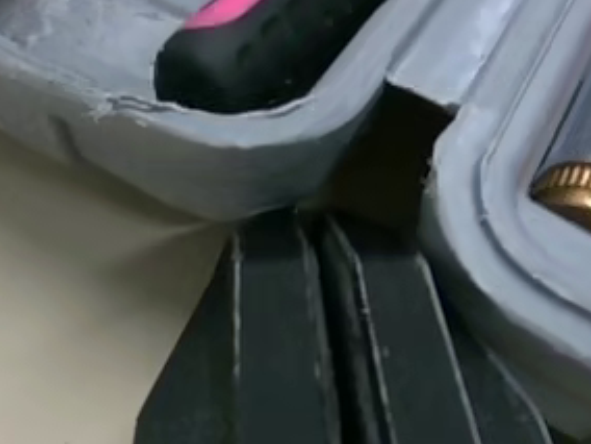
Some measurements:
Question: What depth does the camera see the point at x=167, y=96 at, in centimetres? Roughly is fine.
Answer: 9 centimetres

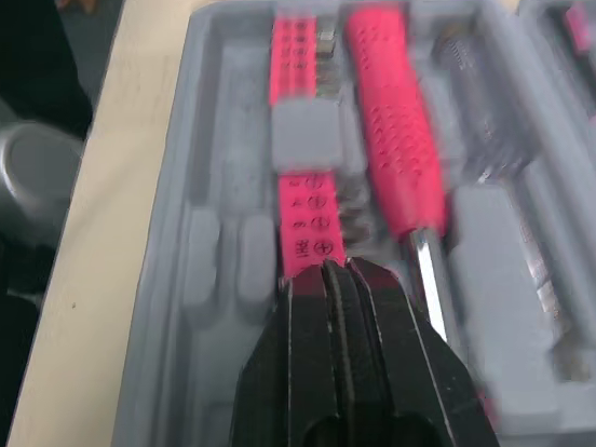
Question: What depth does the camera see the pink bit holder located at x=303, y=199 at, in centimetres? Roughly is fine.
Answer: 12 centimetres

